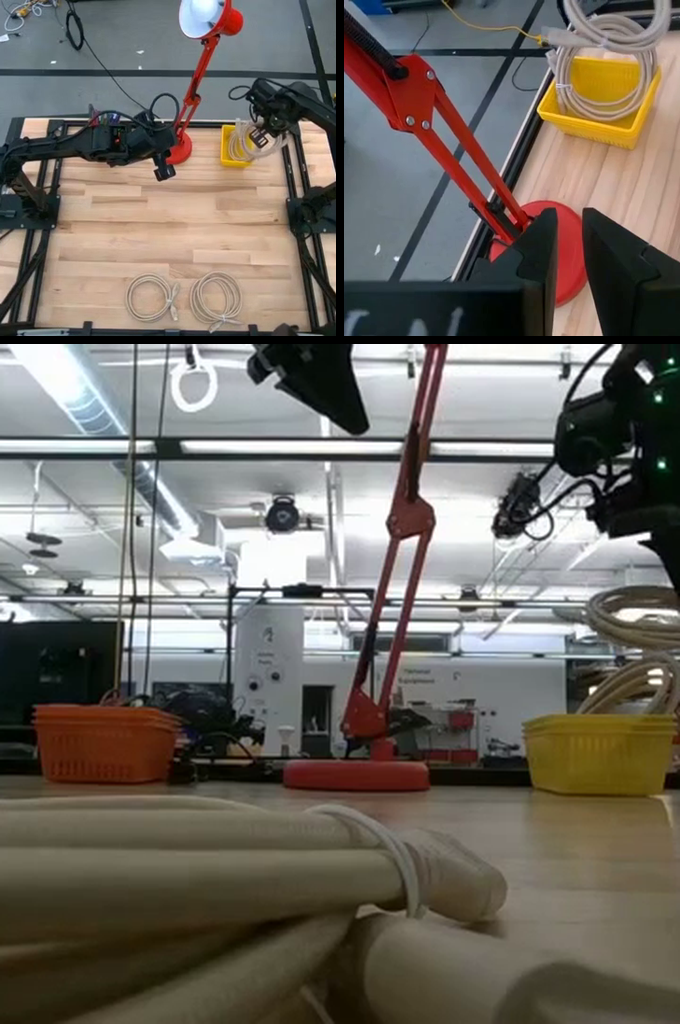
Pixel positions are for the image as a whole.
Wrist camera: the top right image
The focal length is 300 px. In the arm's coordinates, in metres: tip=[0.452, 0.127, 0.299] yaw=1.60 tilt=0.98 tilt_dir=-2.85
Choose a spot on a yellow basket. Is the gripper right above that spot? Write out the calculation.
Yellow basket: at (597, 130)
Where the gripper would land: (652, 322)
Error right in the picture: about -0.021 m
Error up in the picture: about 0.232 m
Picture right, in the arm's axes = (cos(yaw), sin(yaw)) = (cos(1.60), sin(1.60)) = (-0.029, 1.000)
Picture up, in the arm's axes = (-sin(yaw), cos(yaw)) = (-1.000, -0.029)
Move = error right * picture right + error up * picture up = -0.021 * (-0.029, 1.000) + 0.232 * (-1.000, -0.029) = (-0.231, -0.028) m
Goal = tip + move = (0.452, 0.127) + (-0.231, -0.028) = (0.221, 0.099) m
Distance to move = sqrt((-0.231)^2 + (-0.028)^2) = 0.233 m
Lined up (within 0.02 m)? 0.233 >= 0.02, so no
